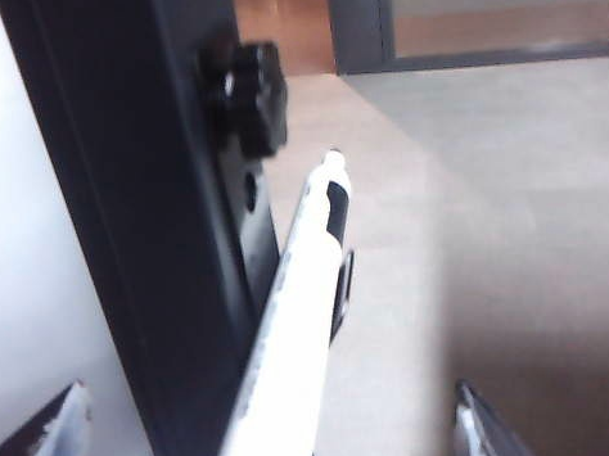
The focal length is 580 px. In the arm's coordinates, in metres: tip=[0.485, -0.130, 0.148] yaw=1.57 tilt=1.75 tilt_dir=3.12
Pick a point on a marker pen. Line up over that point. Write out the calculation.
Marker pen: pixel (301, 303)
Going straight down, the gripper lands at: (281, 432)
Gap right in the picture: about 0.002 m
Gap up in the picture: about 0.030 m
Picture right, in the arm's axes = (cos(yaw), sin(yaw)) = (cos(1.57), sin(1.57)) = (0.001, 1.000)
Picture up, in the arm's axes = (-sin(yaw), cos(yaw)) = (-1.000, 0.001)
Move = gap right * picture right + gap up * picture up = 0.002 * (0.001, 1.000) + 0.030 * (-1.000, 0.001) = (-0.030, 0.002) m
Target = tip + move = (0.485, -0.130) + (-0.030, 0.002) = (0.455, -0.128) m
Length of the move = sqrt((-0.030)^2 + 0.002^2) = 0.030 m
Lined up to begin with (within 0.02 m)? 0.030 >= 0.02, so no
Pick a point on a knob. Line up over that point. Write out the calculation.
Knob: pixel (246, 99)
Going straight down, the gripper lands at: (281, 432)
Gap right in the picture: about -0.001 m
Gap up in the picture: about 0.027 m
Picture right, in the arm's axes = (cos(yaw), sin(yaw)) = (cos(1.57), sin(1.57)) = (0.001, 1.000)
Picture up, in the arm's axes = (-sin(yaw), cos(yaw)) = (-1.000, 0.001)
Move = gap right * picture right + gap up * picture up = -0.001 * (0.001, 1.000) + 0.027 * (-1.000, 0.001) = (-0.027, -0.001) m
Target = tip + move = (0.485, -0.130) + (-0.027, -0.001) = (0.458, -0.131) m
Length of the move = sqrt((-0.027)^2 + (-0.001)^2) = 0.027 m
Lined up to begin with (within 0.02 m)? 0.027 >= 0.02, so no
